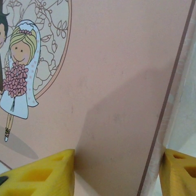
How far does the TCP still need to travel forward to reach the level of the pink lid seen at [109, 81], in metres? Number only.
0.008
